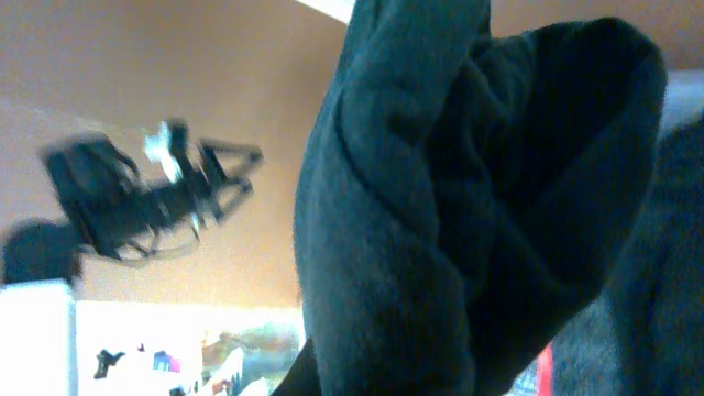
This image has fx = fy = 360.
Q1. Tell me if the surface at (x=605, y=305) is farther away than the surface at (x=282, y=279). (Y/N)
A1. N

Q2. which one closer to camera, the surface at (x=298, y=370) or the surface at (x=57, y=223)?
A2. the surface at (x=298, y=370)

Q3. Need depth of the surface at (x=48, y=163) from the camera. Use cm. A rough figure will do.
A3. approx. 39 cm

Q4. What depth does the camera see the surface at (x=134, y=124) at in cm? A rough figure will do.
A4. approx. 76 cm

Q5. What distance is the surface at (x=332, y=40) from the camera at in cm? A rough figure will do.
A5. approx. 93 cm

